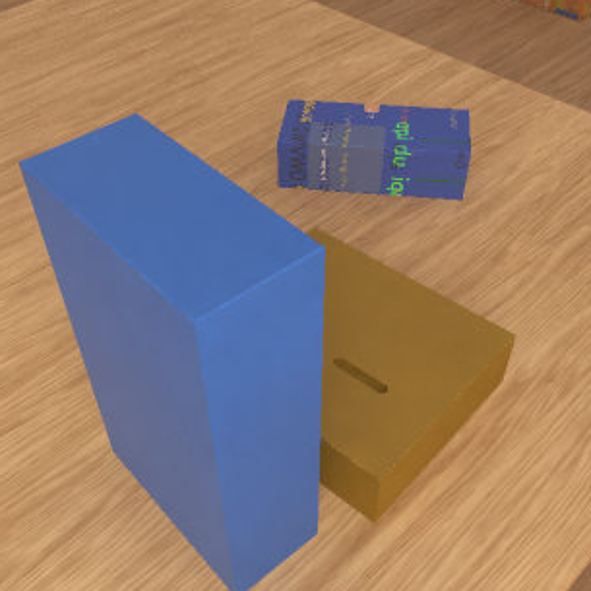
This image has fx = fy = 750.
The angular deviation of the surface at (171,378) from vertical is 0 degrees.
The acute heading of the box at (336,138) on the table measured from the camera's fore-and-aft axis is 82 degrees.
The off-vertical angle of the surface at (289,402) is 0 degrees.
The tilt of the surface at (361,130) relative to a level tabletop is 0 degrees.
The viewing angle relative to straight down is 46 degrees.
